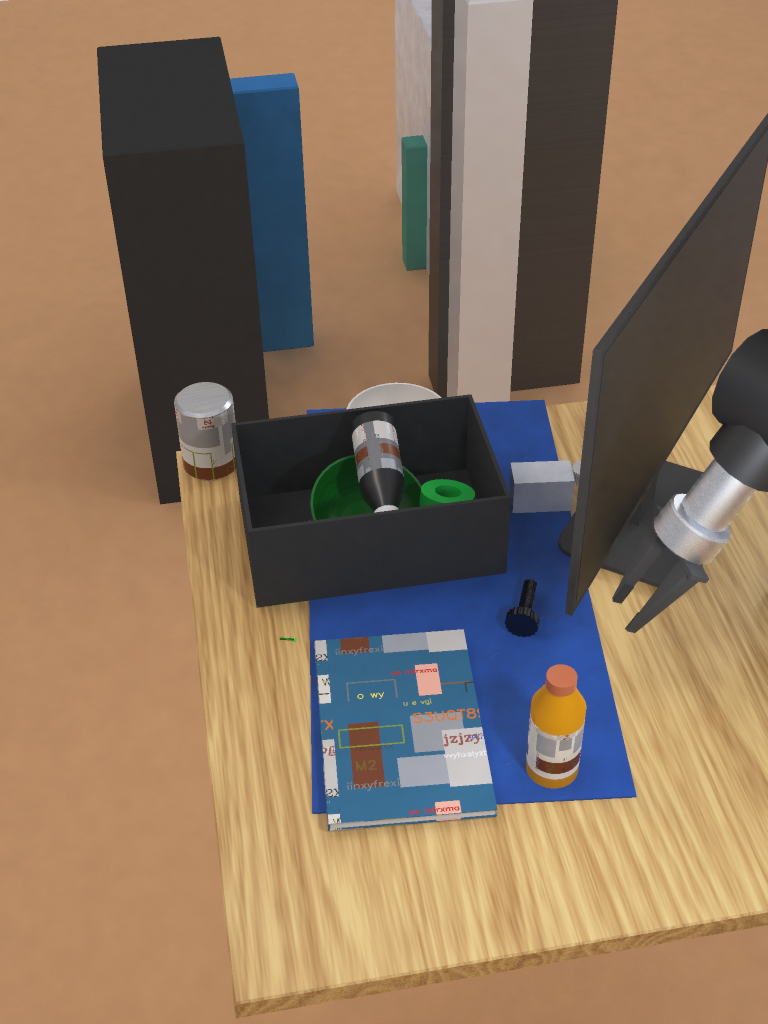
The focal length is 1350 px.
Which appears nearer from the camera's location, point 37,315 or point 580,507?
point 580,507

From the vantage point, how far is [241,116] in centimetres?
313.2

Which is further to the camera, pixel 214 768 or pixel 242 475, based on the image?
pixel 242 475

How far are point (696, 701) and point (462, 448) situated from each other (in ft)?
1.50

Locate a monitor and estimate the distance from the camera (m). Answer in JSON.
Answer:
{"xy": [661, 377], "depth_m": 1.472}

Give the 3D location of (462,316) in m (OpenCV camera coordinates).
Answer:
(0.172, -0.428, 2.961)

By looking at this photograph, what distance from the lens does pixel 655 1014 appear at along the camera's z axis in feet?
7.13

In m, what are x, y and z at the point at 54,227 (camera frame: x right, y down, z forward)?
(-0.994, -0.858, 4.081)

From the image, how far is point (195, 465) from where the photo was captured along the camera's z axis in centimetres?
174.0

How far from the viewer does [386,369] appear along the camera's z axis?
350.9cm

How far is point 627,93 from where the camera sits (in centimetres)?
471.8

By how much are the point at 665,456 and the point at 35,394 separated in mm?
2209

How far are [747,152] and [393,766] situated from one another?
0.78 meters

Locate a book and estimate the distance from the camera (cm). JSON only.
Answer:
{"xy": [401, 731], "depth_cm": 142.5}

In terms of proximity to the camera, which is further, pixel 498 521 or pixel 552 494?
pixel 552 494

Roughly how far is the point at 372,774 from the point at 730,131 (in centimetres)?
365.3

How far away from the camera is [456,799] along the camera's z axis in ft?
4.46

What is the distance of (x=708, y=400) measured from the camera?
187.2cm

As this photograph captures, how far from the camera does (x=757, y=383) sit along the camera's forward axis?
1087 mm
